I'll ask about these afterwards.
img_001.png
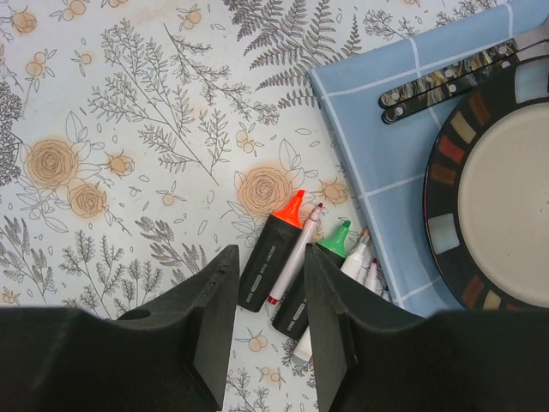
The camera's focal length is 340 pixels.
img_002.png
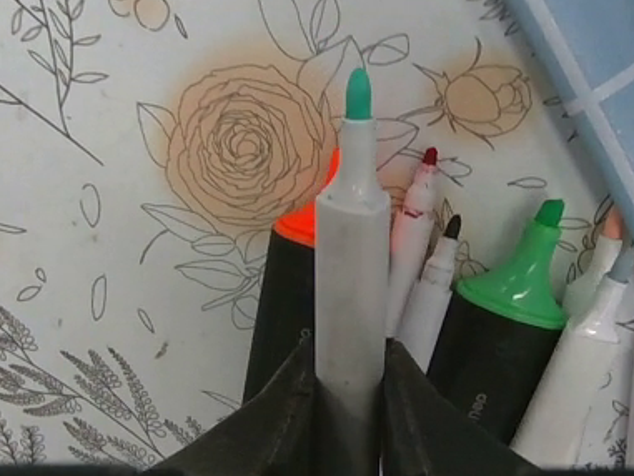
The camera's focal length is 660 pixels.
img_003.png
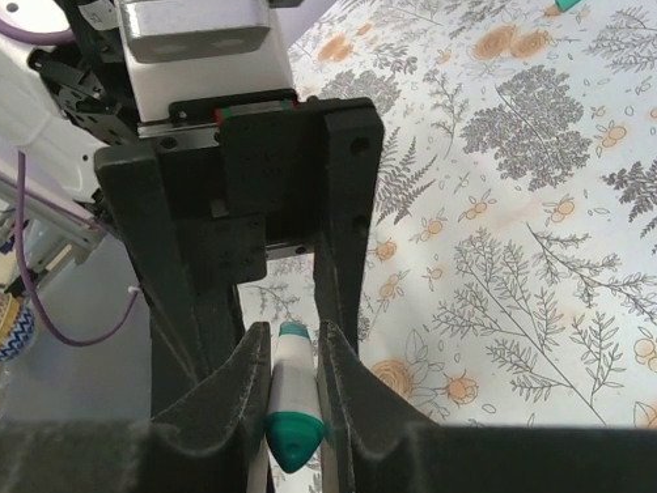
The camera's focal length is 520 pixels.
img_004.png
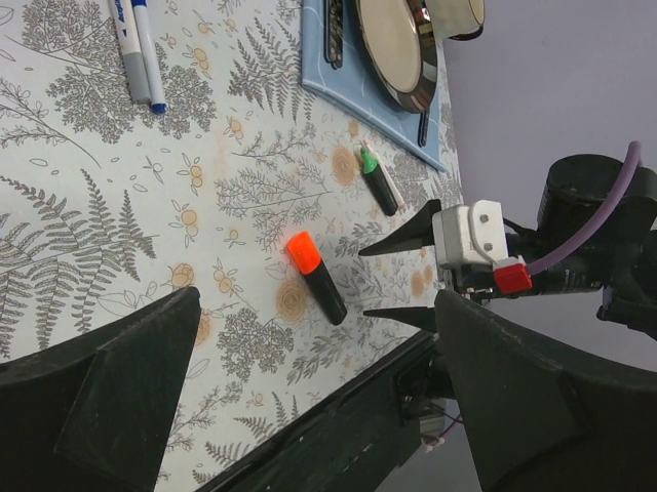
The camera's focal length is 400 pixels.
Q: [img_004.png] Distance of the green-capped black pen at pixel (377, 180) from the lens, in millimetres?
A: 490
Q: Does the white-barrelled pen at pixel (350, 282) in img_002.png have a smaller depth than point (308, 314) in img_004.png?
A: Yep.
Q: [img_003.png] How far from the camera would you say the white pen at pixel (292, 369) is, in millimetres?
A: 119
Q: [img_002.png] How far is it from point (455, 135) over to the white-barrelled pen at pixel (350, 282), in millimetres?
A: 60
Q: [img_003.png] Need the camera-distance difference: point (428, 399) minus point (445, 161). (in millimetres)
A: -111
